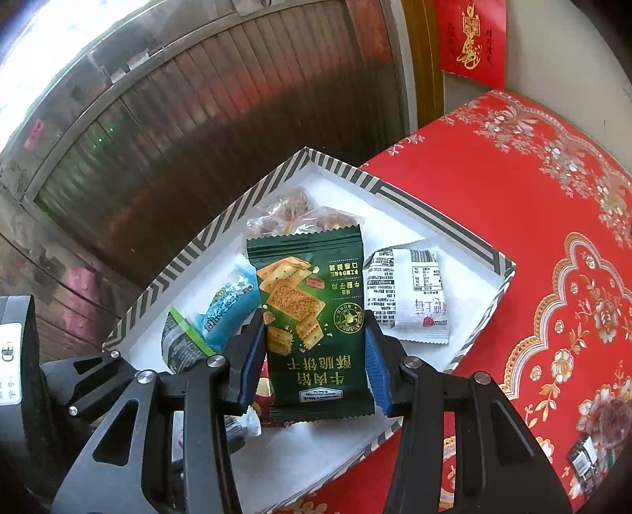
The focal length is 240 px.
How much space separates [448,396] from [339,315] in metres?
0.06

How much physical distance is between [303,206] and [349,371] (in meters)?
0.13

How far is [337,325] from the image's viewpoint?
102 millimetres

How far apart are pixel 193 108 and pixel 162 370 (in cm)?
33.4

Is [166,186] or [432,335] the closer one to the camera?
[432,335]

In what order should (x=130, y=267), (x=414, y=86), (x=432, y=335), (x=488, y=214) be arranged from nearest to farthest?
(x=432, y=335) < (x=488, y=214) < (x=130, y=267) < (x=414, y=86)

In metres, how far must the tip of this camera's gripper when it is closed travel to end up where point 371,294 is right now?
0.04

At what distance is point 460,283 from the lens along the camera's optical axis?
0.506 ft

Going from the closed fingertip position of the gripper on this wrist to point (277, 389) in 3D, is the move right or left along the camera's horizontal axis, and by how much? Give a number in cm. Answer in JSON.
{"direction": "left", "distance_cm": 1.8}

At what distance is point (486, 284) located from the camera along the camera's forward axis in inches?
5.72

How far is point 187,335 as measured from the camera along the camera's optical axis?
0.561ft

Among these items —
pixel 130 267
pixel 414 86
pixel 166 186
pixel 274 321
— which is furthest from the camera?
pixel 414 86

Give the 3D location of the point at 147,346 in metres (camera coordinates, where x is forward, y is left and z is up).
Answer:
(0.210, 0.183, -0.097)

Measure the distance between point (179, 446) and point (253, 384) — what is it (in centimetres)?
9.4

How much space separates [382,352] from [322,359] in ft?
0.10

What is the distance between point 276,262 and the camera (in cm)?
10.6

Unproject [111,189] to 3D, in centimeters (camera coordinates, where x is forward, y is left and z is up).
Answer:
(25.5, 29.5, 10.2)

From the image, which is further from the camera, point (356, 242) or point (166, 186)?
point (166, 186)

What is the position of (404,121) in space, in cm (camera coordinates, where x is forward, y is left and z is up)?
(52.3, -23.5, 35.2)

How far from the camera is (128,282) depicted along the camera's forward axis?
1.152 feet

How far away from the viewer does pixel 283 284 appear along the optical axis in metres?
0.10

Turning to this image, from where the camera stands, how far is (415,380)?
0.221ft

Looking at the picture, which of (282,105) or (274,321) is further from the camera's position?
(282,105)

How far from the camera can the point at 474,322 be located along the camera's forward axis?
0.14 m

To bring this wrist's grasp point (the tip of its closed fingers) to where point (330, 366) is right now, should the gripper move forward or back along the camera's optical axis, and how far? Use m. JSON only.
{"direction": "back", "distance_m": 0.028}

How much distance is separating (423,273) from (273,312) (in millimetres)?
102

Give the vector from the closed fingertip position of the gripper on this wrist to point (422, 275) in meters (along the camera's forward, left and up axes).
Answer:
(0.020, -0.070, 0.026)
